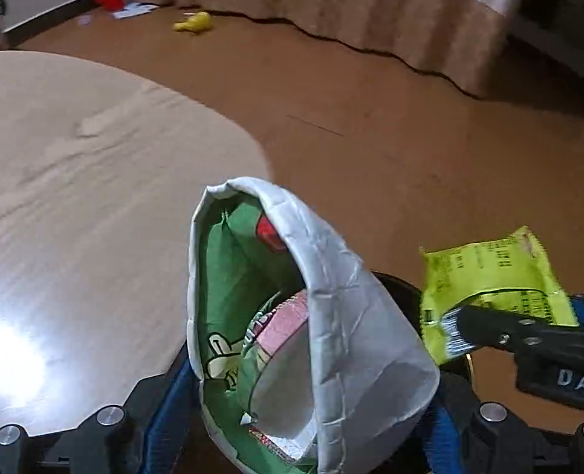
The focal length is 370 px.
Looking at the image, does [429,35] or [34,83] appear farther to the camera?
[429,35]

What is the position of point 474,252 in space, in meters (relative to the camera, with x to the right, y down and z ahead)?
(0.100, 0.008, 0.186)

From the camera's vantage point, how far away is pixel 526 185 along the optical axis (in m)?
1.033

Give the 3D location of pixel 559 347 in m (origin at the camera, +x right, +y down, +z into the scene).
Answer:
(0.089, 0.036, 0.096)

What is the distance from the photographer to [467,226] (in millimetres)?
859

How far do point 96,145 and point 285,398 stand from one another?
8.05 inches

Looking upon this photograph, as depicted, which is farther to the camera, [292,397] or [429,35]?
[429,35]

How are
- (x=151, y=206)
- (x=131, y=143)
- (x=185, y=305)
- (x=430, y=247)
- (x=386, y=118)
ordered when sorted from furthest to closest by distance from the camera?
(x=386, y=118)
(x=430, y=247)
(x=131, y=143)
(x=151, y=206)
(x=185, y=305)

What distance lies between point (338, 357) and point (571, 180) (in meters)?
1.539

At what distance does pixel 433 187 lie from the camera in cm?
93.3

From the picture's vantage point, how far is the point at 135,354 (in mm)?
135

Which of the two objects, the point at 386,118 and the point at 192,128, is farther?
the point at 386,118

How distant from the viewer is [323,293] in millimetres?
69

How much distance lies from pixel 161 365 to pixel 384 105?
1.222m

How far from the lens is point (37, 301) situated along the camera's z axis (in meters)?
0.141

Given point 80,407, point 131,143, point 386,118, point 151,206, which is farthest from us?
point 386,118

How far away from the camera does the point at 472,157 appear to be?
1.068 meters

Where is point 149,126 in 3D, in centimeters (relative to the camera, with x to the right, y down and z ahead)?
(-9.7, -7.6, 23.2)

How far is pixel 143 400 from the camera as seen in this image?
7.9 centimetres

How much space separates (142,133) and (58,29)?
78.12 inches

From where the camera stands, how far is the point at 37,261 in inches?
6.06

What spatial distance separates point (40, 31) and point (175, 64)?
42.68 inches

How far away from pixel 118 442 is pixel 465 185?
1064mm
